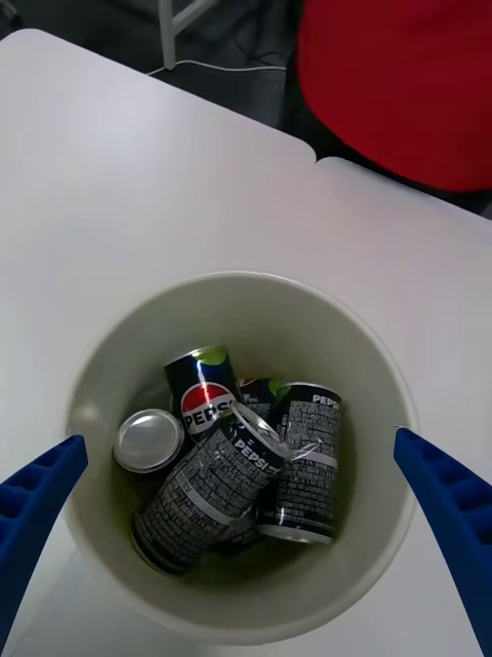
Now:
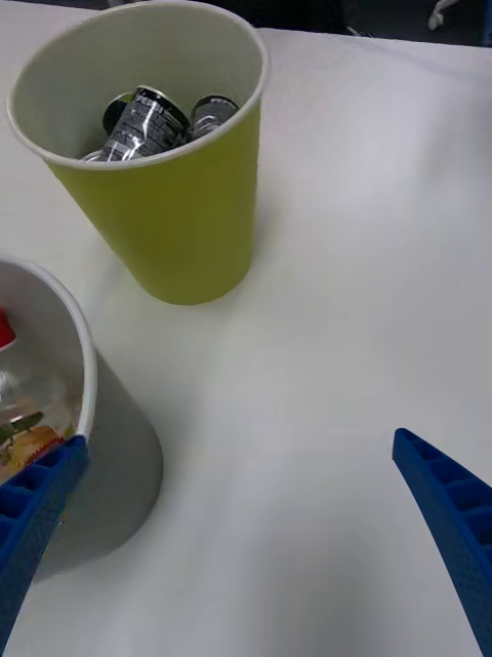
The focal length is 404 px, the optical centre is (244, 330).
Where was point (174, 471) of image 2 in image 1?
out of view
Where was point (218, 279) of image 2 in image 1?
hidden
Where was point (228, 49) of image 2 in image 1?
[351, 354]
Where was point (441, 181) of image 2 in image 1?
out of view
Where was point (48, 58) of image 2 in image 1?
[120, 331]
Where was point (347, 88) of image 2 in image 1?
[426, 273]
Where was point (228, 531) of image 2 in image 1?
out of view
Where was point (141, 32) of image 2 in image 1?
[244, 295]
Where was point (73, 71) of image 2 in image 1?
[146, 331]
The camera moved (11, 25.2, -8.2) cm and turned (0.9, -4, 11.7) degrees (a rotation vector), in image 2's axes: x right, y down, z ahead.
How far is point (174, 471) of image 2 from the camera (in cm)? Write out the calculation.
In image 1: out of view, so can't triangulate
Depth ≈ 39.4 cm
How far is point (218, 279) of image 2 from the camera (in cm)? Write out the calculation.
In image 1: hidden, so can't triangulate
Depth ≈ 44.2 cm
